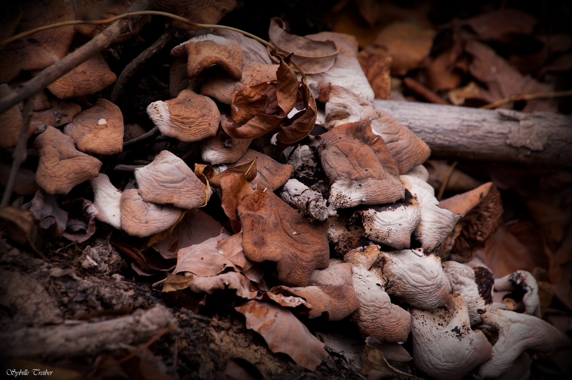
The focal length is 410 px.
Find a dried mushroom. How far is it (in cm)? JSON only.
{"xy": [283, 236], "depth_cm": 17.3}
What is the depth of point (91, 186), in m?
0.167
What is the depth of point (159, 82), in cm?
22.1
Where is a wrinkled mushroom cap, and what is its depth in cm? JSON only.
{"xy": [374, 300], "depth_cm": 17.9}
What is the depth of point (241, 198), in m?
0.177
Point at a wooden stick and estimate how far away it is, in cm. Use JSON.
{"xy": [140, 62], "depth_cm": 19.0}
